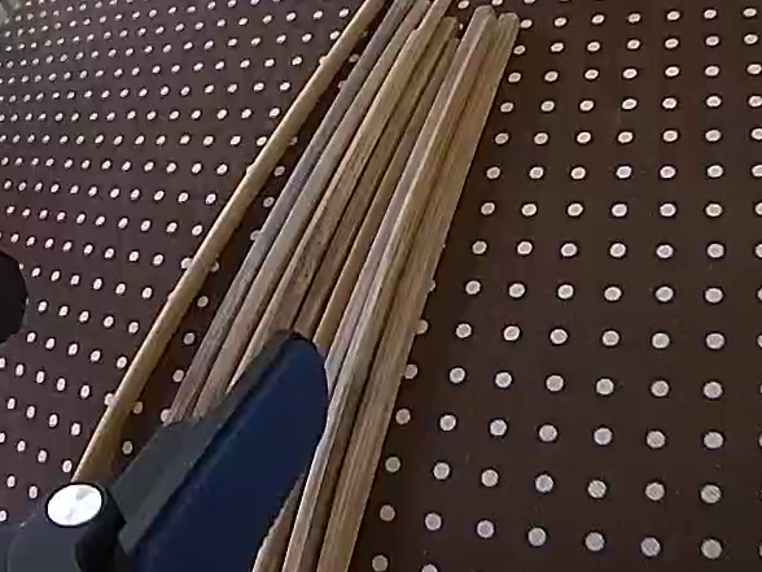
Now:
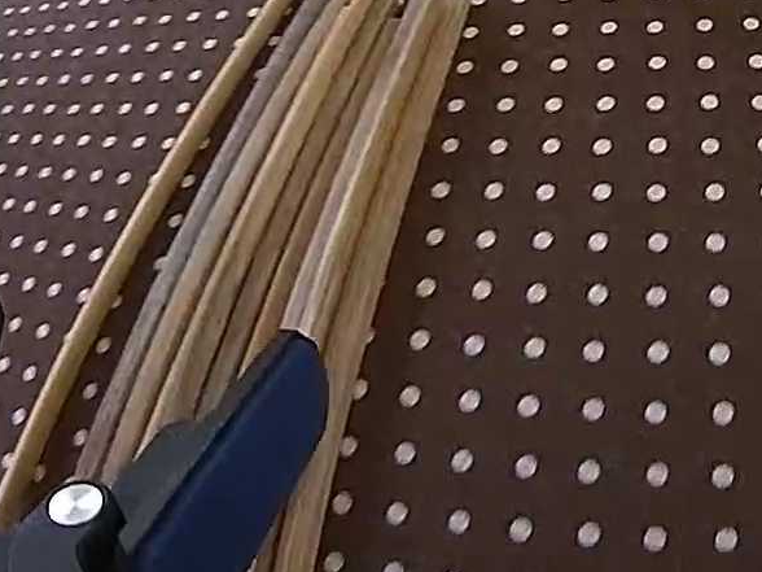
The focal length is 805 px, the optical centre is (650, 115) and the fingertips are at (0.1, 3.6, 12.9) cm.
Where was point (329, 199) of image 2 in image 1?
[397, 189]
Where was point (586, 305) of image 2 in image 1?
[608, 298]
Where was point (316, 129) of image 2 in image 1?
[388, 130]
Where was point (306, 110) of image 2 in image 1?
[380, 115]
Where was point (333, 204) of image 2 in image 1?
[400, 194]
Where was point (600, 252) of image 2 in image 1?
[623, 234]
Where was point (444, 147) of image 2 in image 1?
[494, 142]
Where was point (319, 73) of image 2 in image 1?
[392, 84]
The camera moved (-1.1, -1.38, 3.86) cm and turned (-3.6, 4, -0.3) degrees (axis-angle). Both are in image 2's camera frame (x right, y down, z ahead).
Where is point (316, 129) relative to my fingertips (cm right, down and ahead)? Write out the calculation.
Match in image 1: (388, 130)
Lens distortion: significant, but it mostly cancels in the depth
Without the rotation = (388, 130) rotated by (3.6, -4, 0.3) degrees = (324, 78)
Disparity in y = 78 - 129 = -51 px
Pixels from centre = 78 - 115 = -37 px
Depth = (focal length * move down - pixels from centre * move ahead) / disparity = (805 * (-1.38) - (-37) * 3.86) / (-51) = (-1110.9 - (-142.82)) / (-51) = -968.08 / (-51) = 19.0 cm
Right of the camera ~ -8.4 cm
Down from the camera ~ 0.3 cm
From the fingertips = (right, down, depth) - fingertips = (-8.4, 0.3, 19.0) - (0.1, 3.6, 12.9) = (-8.5, -3.3, 6.1) cm
If I closed now, would that point be between the fingertips? no
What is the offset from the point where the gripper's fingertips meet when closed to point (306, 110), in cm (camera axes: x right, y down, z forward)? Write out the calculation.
Match in image 1: (380, 115)
Lens distortion: significant, but it mostly cancels in the depth
Without the rotation = (380, 115) rotated by (3.6, -4, 0.3) degrees = (315, 62)
Disparity in y = 62 - 110 = -48 px
Pixels from centre = 62 - 115 = -53 px
Depth = (focal length * move down - pixels from centre * move ahead) / disparity = (805 * (-1.38) - (-53) * 3.86) / (-48) = (-1110.9 - (-204.58)) / (-48) = -906.32 / (-48) = 18.9 cm
Right of the camera ~ -8.6 cm
Down from the camera ~ -0.1 cm
From the fingertips = (right, down, depth) - fingertips = (-8.6, -0.1, 18.9) - (0.1, 3.6, 12.9) = (-8.7, -3.7, 6.0) cm
If I closed now, would that point be between the fingertips? no
